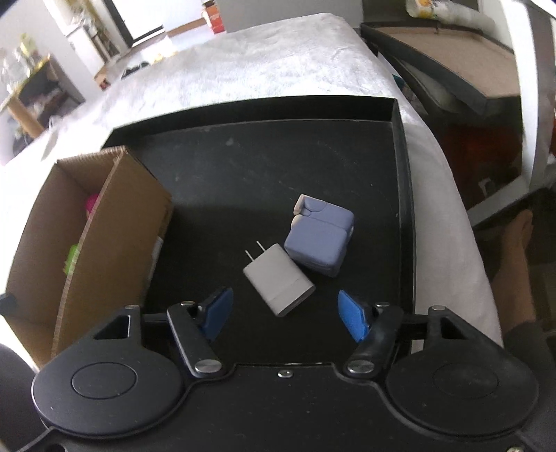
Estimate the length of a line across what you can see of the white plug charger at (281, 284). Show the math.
Real size ≈ 4.5 cm
Endpoints: (259, 256), (298, 304)
Apparent size = sqrt((298 - 259)^2 + (304 - 256)^2) = 62 px
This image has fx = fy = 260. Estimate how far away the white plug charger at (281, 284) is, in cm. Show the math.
Depth = focal length * real size / apparent size = 260 * 4.5 / 62 = 18.9 cm
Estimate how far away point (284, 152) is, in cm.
24.6
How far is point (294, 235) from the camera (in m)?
0.169
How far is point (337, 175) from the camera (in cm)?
22.3
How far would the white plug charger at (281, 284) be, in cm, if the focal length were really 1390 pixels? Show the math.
Depth = focal length * real size / apparent size = 1390 * 4.5 / 62 = 100.9 cm
